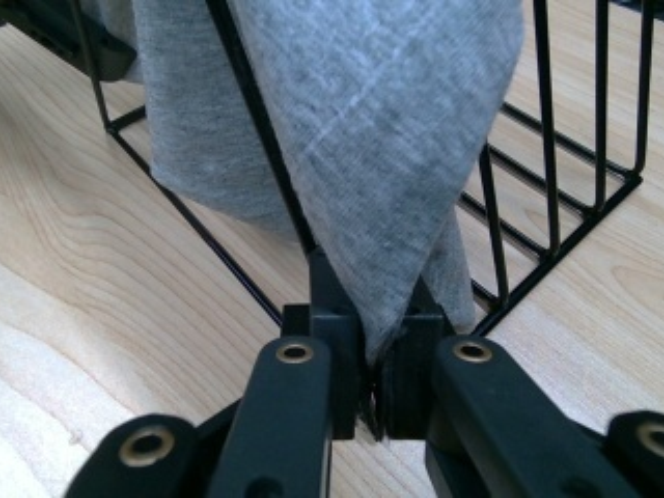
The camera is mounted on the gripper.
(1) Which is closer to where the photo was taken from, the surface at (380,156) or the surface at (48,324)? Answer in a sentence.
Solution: The surface at (380,156) is in front.
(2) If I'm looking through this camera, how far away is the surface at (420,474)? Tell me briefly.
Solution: Looks like 13.4 cm.
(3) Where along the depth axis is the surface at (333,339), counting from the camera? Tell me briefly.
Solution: Depth: 8.0 cm.
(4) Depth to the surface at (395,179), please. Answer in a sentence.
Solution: Its depth is about 6.8 cm.
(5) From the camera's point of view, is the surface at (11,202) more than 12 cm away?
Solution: Yes.
